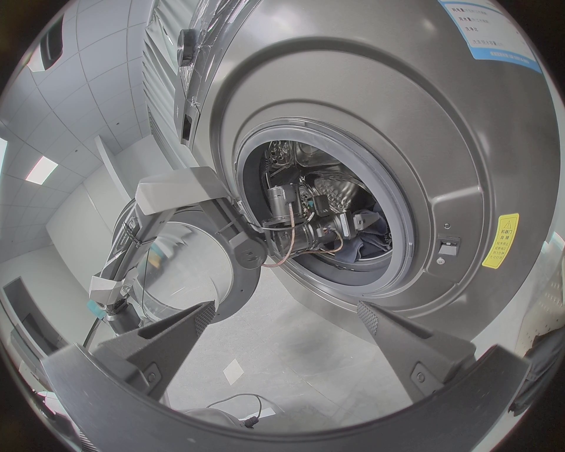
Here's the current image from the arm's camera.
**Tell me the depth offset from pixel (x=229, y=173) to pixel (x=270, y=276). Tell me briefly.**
57.4 centimeters farther.

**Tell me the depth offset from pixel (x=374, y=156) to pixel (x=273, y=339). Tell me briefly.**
44.1 centimeters farther.

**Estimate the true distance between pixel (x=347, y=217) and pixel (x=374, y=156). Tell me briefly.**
About 16.6 centimeters apart.

